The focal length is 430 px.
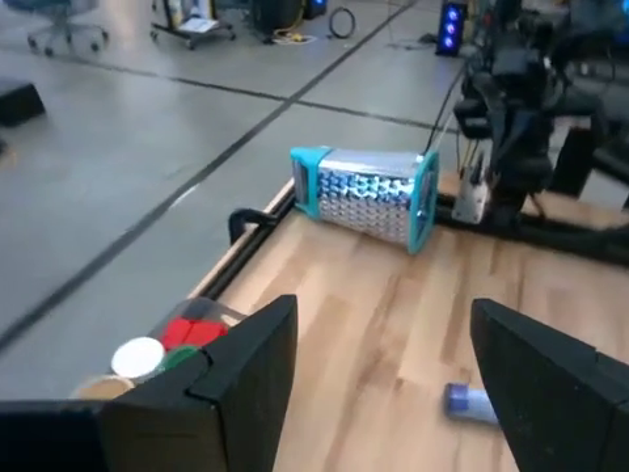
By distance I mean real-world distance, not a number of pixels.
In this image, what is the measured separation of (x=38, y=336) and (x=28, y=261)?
0.468m

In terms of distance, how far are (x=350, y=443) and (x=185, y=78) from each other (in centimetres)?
363.0

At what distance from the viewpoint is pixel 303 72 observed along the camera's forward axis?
3675 millimetres

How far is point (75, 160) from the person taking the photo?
2.582 m

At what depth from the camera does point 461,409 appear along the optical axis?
455 millimetres

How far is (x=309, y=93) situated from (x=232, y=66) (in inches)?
34.54

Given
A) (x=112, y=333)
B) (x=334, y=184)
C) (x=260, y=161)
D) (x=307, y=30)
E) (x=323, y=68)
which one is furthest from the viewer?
(x=307, y=30)

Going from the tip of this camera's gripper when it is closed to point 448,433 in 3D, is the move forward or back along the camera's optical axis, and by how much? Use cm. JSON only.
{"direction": "forward", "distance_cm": 35.2}

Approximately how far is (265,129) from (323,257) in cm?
235.4

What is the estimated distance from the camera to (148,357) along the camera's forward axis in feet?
1.369

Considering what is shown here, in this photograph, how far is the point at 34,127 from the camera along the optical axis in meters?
2.890

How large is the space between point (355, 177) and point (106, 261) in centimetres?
162.2

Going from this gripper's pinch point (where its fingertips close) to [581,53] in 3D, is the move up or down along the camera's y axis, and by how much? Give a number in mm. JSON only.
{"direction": "up", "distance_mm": 243}

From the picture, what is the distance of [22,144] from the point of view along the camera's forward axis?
2726 millimetres

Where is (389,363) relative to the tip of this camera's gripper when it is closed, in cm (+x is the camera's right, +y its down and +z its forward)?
(7.8, 14.2, 42.4)

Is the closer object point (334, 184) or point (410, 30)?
point (334, 184)

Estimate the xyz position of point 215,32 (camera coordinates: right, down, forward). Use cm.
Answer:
(-95.8, -199.4, 424.0)

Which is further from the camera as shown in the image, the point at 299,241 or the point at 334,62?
the point at 334,62

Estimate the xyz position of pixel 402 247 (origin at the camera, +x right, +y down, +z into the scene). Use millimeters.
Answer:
(149, 19, 700)

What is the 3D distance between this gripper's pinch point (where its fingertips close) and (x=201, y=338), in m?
0.394

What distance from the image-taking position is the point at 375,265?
66.8cm

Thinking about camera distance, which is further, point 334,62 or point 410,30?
point 410,30

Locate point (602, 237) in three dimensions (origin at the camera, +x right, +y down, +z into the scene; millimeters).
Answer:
(468, 3, 651)

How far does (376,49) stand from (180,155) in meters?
2.518

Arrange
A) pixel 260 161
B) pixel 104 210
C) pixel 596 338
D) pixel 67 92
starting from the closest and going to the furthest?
pixel 596 338
pixel 104 210
pixel 260 161
pixel 67 92

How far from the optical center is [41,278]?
1.861 meters

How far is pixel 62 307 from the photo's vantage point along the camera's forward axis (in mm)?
1737
